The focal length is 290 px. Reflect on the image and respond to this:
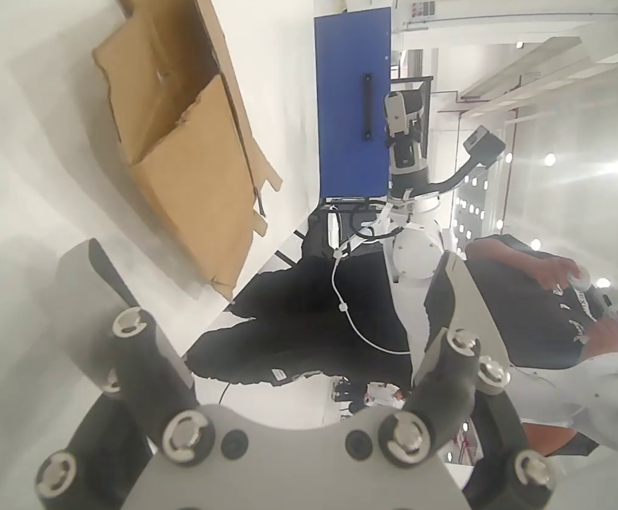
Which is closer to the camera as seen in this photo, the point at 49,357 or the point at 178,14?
the point at 49,357

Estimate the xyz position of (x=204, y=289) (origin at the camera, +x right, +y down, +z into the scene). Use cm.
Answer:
(-7.3, 2.4, 20.2)

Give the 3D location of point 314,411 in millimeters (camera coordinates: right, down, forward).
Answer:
(81, 2188, 4154)

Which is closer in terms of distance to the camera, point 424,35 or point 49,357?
point 49,357

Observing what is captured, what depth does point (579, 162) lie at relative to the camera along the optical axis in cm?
497.4

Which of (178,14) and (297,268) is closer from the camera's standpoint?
(178,14)

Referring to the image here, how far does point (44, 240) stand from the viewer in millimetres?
98

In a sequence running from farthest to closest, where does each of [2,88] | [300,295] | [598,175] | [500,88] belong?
[500,88] → [598,175] → [300,295] → [2,88]

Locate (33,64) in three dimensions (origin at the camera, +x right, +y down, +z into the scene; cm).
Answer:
(-9.6, -6.6, 8.9)

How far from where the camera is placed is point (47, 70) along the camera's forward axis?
0.308 ft

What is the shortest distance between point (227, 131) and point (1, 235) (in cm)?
11.5

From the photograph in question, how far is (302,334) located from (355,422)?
81.3cm

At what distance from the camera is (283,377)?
0.895 metres

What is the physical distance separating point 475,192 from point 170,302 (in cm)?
788.4

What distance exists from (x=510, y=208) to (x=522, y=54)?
10.285 feet

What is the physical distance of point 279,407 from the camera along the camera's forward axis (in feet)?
9.086

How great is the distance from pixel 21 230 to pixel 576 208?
6923 millimetres

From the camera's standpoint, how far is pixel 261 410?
2.375 m

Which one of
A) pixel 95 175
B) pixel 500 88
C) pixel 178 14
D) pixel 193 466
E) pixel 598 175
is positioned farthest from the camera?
pixel 500 88

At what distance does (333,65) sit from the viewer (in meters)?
0.616

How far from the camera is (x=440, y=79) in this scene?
6454 millimetres

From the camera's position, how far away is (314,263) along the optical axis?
1020 millimetres

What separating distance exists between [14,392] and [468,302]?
15.5 cm
